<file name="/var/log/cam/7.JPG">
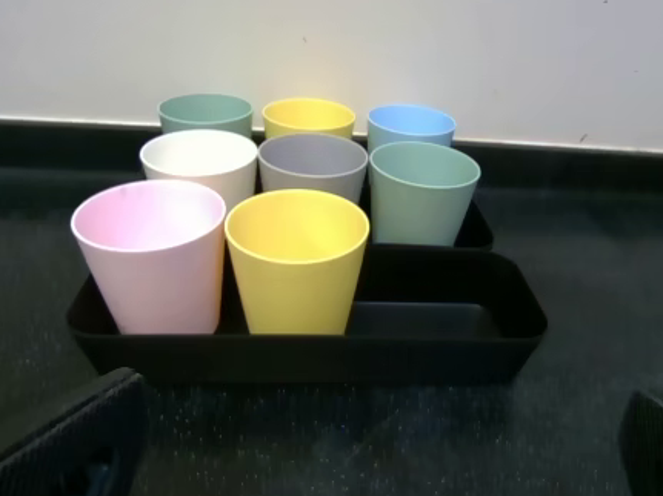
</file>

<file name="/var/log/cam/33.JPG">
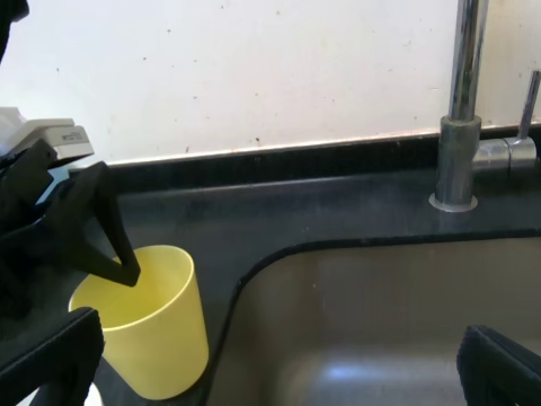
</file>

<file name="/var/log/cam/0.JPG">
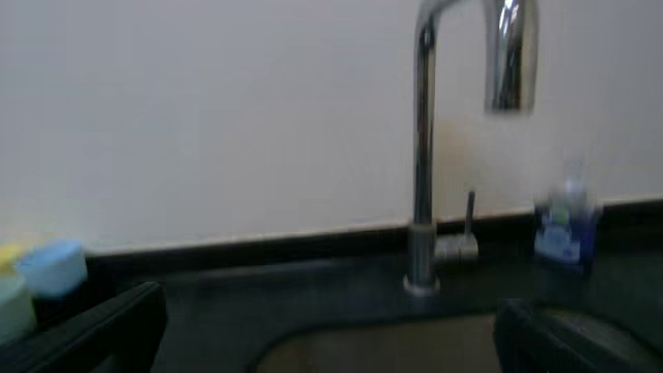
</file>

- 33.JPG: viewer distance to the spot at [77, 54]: 46.9 cm
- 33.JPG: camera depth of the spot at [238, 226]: 43.6 cm
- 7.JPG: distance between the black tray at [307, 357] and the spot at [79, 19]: 36.0 cm
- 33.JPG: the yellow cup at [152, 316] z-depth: 21.1 cm
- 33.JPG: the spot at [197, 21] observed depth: 43.5 cm
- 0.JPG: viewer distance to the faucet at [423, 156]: 41.9 cm
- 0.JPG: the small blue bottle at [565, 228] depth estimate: 46.5 cm
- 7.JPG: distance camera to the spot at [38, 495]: 6.9 cm
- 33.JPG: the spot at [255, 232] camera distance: 41.6 cm
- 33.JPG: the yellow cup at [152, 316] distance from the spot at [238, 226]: 23.1 cm
